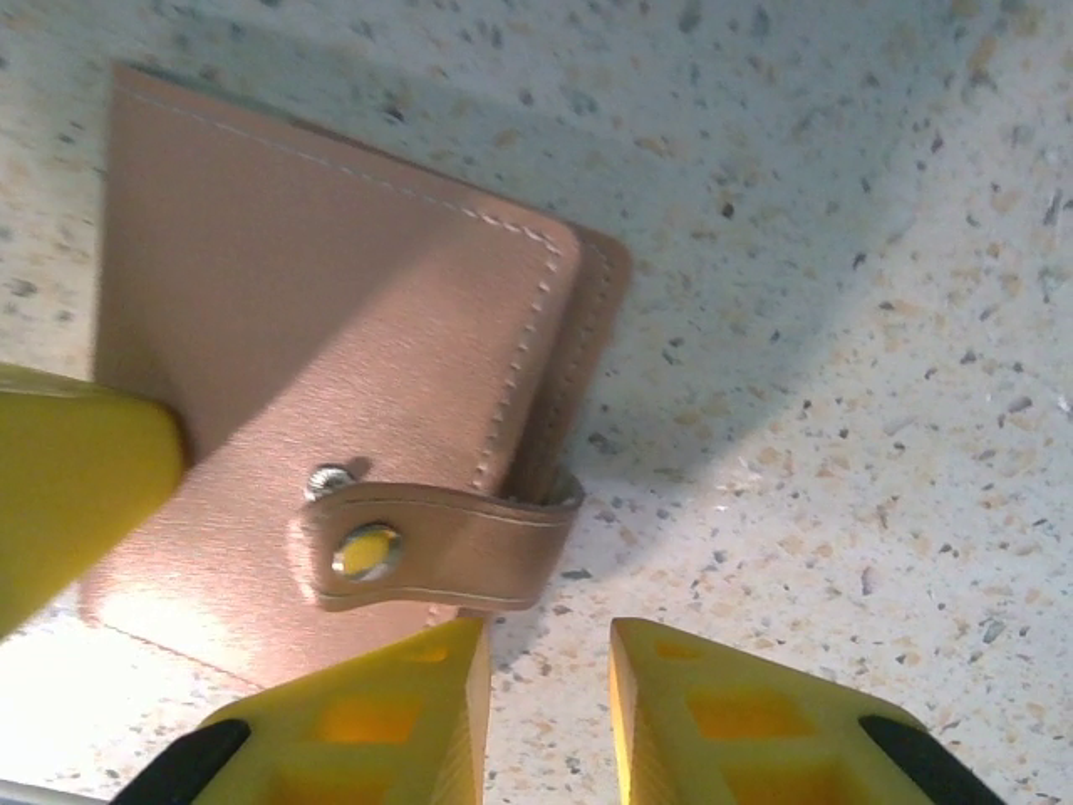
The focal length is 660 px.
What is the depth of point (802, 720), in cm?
6.4
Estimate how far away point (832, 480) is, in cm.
11.6
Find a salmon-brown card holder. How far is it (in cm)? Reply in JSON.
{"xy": [371, 336], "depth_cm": 9.4}
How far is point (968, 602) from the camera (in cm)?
12.2
